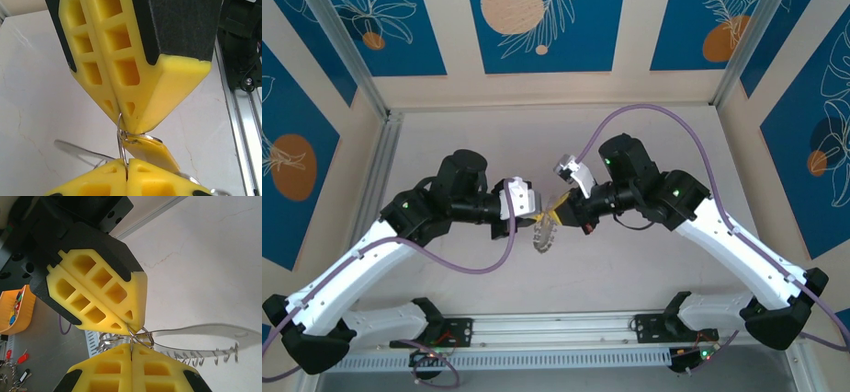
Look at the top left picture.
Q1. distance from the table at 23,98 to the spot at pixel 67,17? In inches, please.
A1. 20.9 inches

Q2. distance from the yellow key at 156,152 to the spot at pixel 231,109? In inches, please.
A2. 14.5 inches

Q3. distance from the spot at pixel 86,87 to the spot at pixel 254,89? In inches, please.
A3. 16.7 inches

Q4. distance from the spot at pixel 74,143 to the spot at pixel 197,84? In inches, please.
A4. 16.0 inches

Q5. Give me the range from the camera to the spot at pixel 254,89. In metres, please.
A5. 0.421 metres

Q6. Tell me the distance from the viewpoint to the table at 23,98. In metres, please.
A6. 0.544 metres

